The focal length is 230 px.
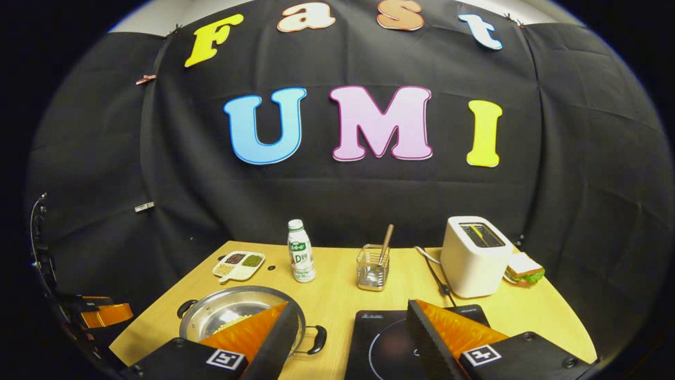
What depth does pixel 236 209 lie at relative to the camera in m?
0.88

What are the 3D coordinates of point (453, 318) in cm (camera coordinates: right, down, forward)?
(6.6, 8.2, 9.3)

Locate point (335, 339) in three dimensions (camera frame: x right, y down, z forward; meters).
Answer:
(-0.010, 0.356, 0.368)

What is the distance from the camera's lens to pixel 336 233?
901mm

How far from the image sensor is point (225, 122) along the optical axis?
30.96 inches

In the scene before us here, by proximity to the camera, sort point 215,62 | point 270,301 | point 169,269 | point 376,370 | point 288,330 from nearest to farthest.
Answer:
point 288,330 → point 376,370 → point 270,301 → point 215,62 → point 169,269

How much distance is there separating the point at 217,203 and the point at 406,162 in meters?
0.80

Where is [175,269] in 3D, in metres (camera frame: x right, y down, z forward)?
(-0.835, 0.428, 0.825)

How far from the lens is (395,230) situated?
0.87m

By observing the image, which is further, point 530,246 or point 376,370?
point 530,246

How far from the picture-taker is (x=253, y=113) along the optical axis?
0.78 meters

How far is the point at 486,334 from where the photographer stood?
0.07m

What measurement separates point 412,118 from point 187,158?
91.3cm

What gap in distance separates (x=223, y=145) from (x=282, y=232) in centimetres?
49.4

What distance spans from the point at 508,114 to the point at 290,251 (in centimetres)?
103.5

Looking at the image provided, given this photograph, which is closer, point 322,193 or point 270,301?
point 270,301

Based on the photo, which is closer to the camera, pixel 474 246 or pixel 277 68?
pixel 474 246

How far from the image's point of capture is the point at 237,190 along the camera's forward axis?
87.3 centimetres

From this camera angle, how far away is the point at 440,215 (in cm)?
83.4

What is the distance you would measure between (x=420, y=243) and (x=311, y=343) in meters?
0.67

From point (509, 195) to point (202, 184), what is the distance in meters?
1.34

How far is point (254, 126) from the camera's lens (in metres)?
0.80

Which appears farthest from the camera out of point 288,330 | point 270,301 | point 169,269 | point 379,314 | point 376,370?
point 169,269
